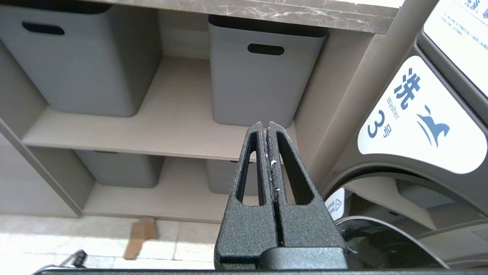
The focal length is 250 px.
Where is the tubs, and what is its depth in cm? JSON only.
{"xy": [263, 76], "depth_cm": 58.6}
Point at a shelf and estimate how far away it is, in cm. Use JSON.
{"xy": [152, 126], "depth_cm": 70.7}
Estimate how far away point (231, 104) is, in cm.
66.3
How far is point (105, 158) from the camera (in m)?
0.83
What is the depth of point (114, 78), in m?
0.59
